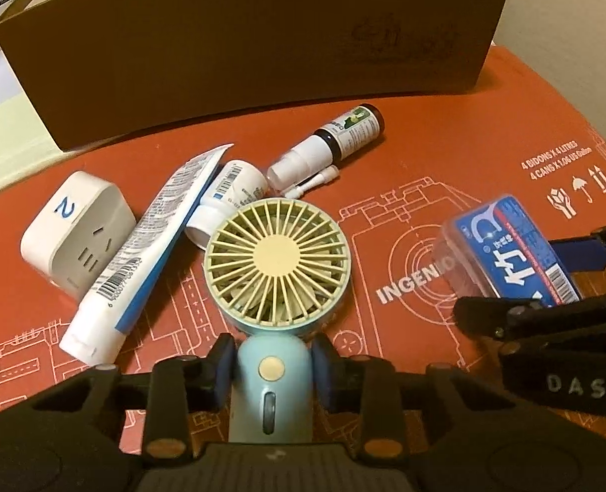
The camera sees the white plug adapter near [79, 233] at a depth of 5.9 inches.
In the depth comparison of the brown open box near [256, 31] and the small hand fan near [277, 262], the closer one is the small hand fan.
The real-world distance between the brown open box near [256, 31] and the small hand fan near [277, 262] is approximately 5.6 inches.
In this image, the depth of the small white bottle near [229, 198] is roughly 7.1 inches.
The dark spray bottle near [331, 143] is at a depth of 8.2 inches.
